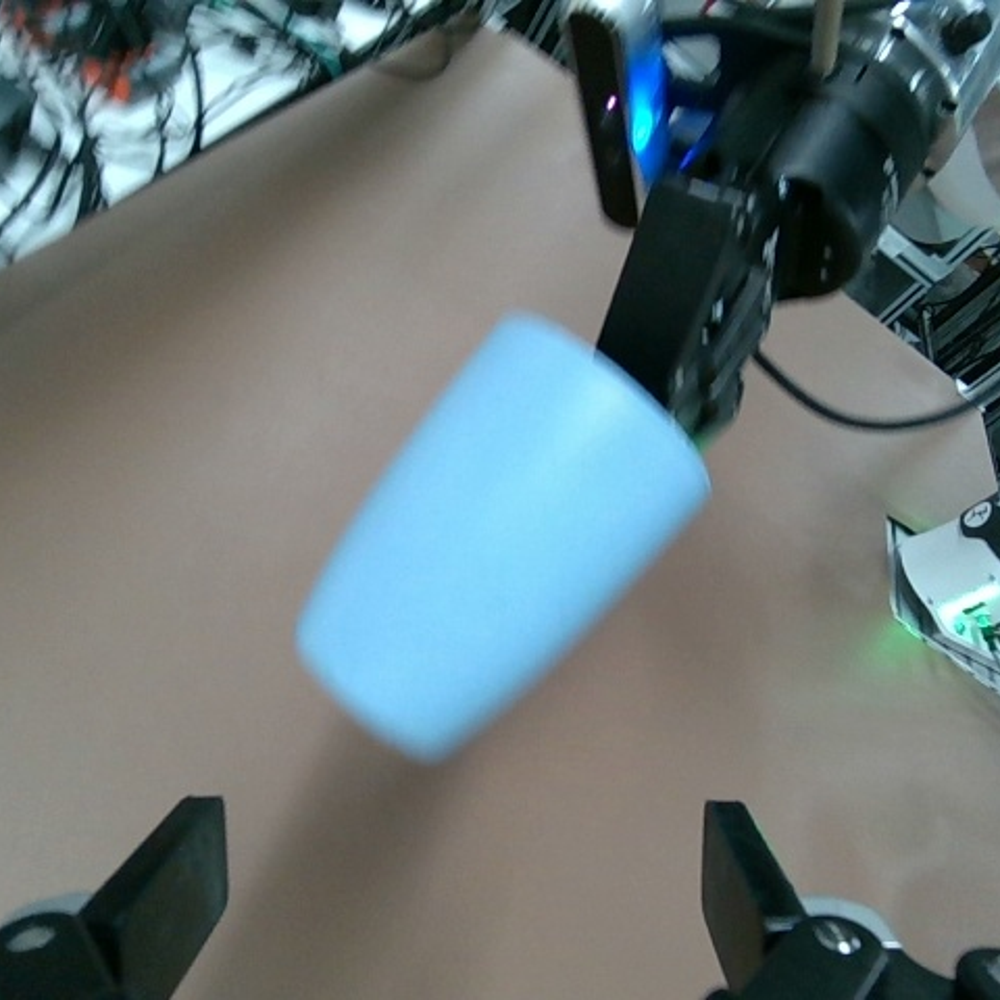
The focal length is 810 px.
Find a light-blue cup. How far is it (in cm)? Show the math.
Location: (542, 484)
Edge pixels: (342, 702), (632, 380)
Size in pixels = √((632 - 342)² + (702 - 380)²) = 433 px
Actual size ≈ 13.2 cm
Depth = focal length · actual size / size in pixels = 810 · 13.2 / 433 = 24.7 cm
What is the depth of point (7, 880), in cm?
40.8
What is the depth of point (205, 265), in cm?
72.5
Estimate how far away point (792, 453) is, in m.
1.079
